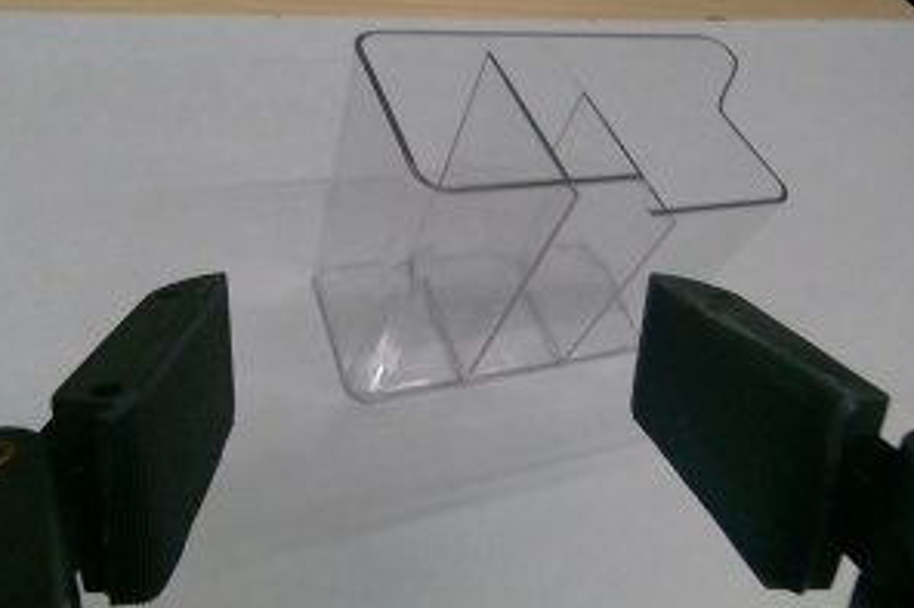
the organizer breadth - 13.6 cm
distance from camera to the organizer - 17.6 cm
